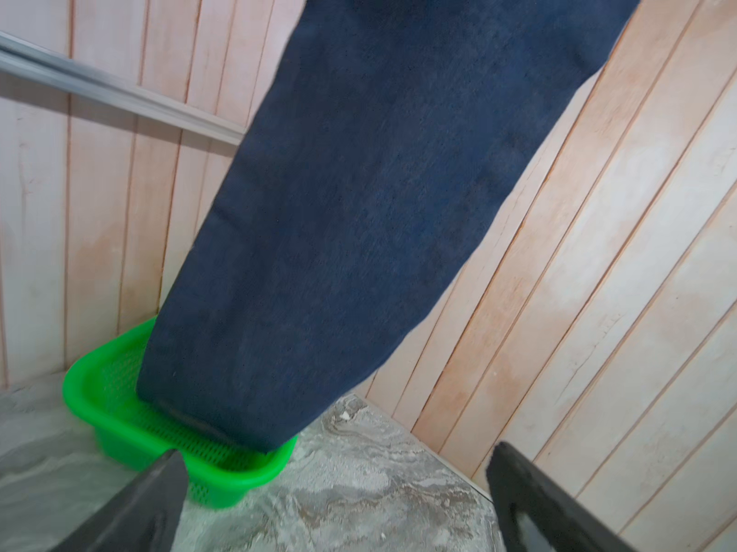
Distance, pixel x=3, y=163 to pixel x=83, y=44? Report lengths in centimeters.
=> roughly 15.1 cm
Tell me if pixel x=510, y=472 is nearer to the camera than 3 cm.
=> no
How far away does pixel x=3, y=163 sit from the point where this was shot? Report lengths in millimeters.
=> 299 mm, roughly.
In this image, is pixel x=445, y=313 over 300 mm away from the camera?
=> yes
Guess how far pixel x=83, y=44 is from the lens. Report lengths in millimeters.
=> It's about 323 mm away.
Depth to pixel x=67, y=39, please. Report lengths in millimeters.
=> Looks like 310 mm.
